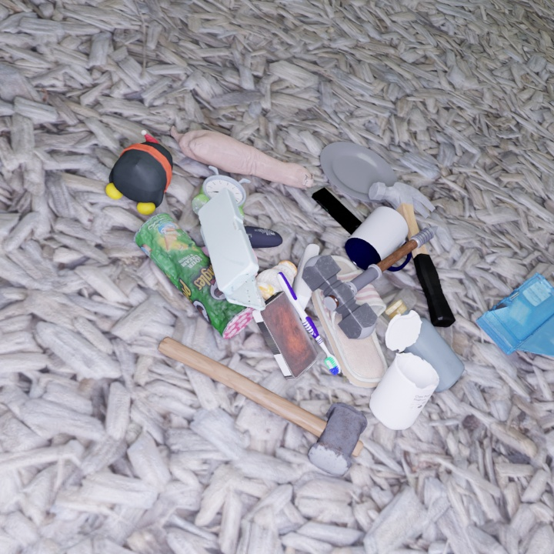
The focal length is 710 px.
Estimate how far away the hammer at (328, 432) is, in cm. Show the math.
Edge pixels: (157, 347), (361, 449)
Real size across the view ≈ 33.1 cm
Size in the image = √((361 - 157)² + (449 - 347)²) = 228 px
Depth = focal length · real size / size in the image = 710 · 33.1 / 228 = 103.1 cm
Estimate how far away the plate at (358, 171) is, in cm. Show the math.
Edge pixels: (339, 141), (391, 186)
Real size across the view ≈ 14.2 cm
Size in the image = √((391 - 339)² + (186 - 141)²) = 69 px
Depth = focal length · real size / size in the image = 710 · 14.2 / 69 = 146.1 cm
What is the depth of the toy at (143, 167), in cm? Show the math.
Edge pixels: (148, 132), (112, 199)
Real size across the view ≈ 12.7 cm
Size in the image = √((148 - 112)² + (199 - 132)²) = 76 px
Depth = focal length · real size / size in the image = 710 · 12.7 / 76 = 118.6 cm
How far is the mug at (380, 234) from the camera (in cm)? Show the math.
Edge pixels: (389, 207), (389, 270)
Real size across the view ≈ 11.5 cm
Size in the image = 270 - 207 = 63 px
Depth = focal length · real size / size in the image = 710 · 11.5 / 63 = 129.6 cm
